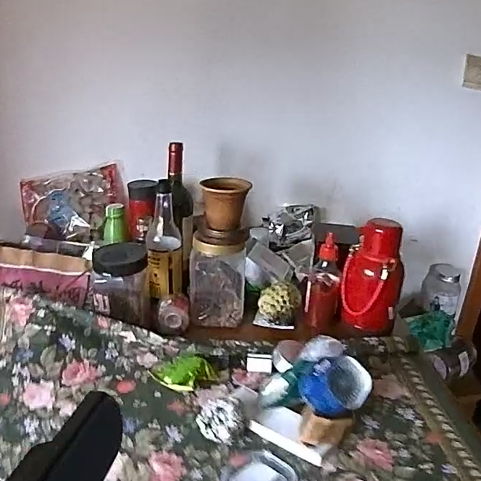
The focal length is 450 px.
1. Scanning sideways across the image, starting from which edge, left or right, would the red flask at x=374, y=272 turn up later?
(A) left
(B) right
A
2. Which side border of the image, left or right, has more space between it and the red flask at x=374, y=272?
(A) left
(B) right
A
